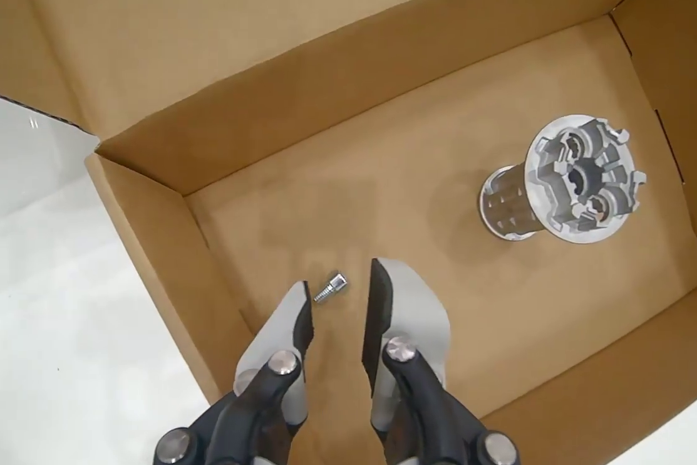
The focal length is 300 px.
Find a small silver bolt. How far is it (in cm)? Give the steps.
Position in the image: (337, 282)
Opposite edges: (317, 303), (344, 276)
Size in pixels = sqrt((344 - 317)^2 + (303 - 276)^2) = 38 px
Real size: about 2.1 cm
Distance = focal length * real size / size in pixels = 300 * 2.1 / 38 = 16.6 cm
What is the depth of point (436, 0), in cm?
11.3
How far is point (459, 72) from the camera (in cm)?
17.0
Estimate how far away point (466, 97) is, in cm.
17.1
